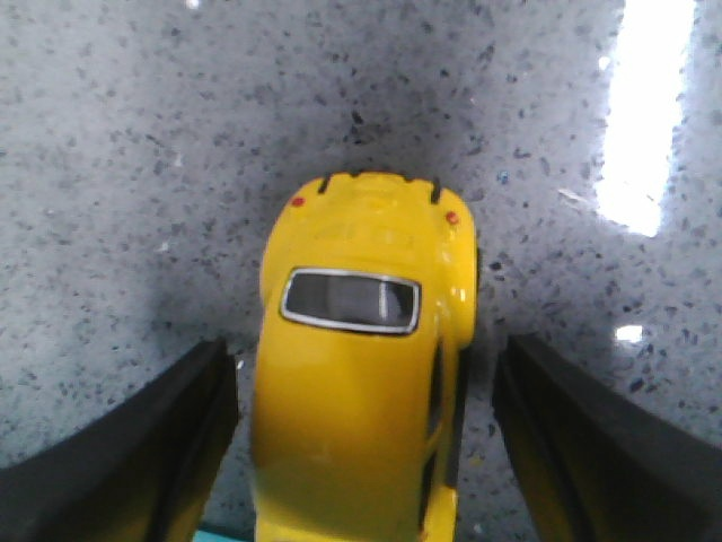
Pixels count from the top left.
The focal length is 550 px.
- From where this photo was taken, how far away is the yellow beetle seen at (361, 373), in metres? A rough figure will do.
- Approximately 0.10 m.
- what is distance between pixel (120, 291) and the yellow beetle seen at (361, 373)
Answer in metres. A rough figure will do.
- Approximately 0.09 m.
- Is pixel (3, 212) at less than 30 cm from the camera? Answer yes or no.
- Yes.
